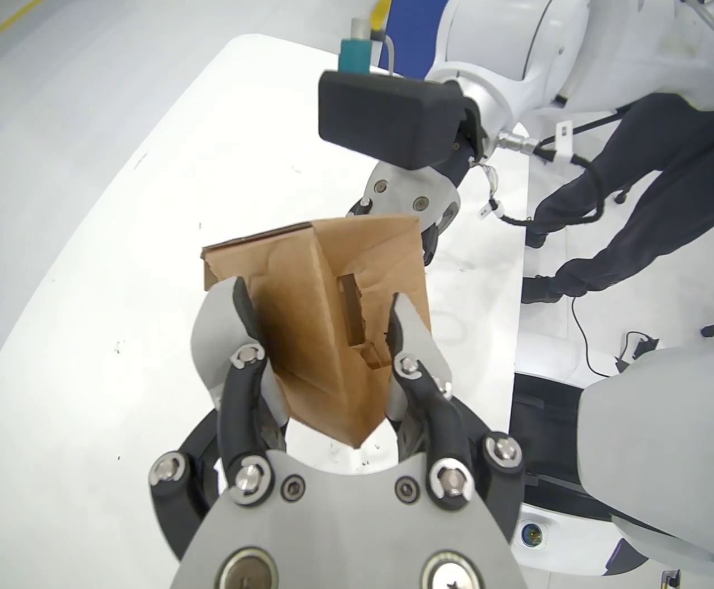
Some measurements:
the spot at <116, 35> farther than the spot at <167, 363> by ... 44.4 inches
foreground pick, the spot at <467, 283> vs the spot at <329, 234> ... The spot at <329, 234>
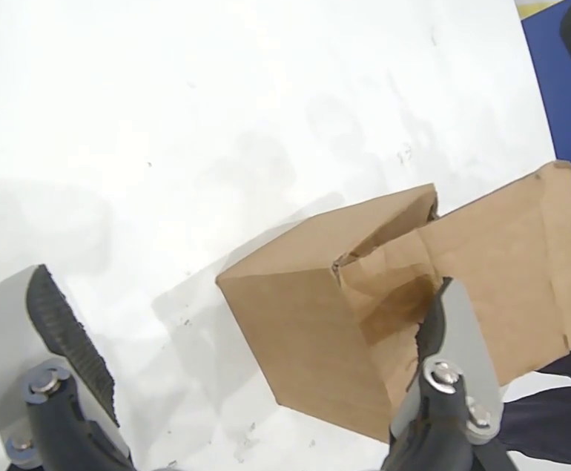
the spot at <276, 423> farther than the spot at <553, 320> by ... 2.0 inches
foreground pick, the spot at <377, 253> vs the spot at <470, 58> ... The spot at <377, 253>
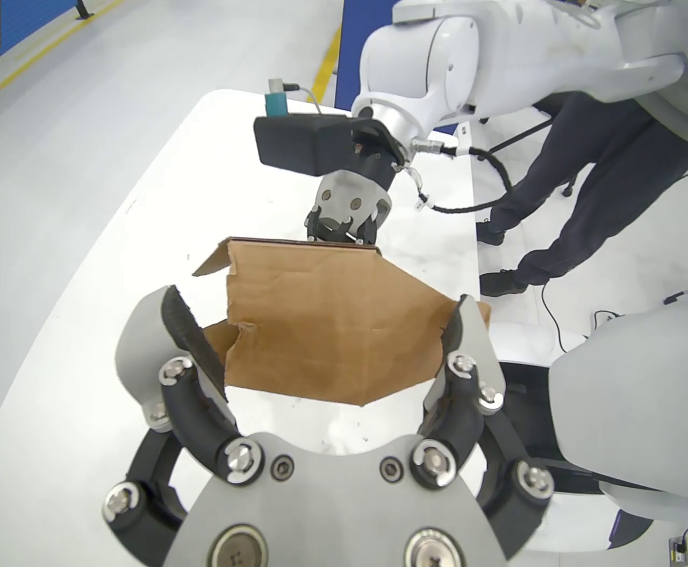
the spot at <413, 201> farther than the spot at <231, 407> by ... 6.6 inches
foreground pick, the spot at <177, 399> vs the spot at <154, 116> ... The spot at <177, 399>
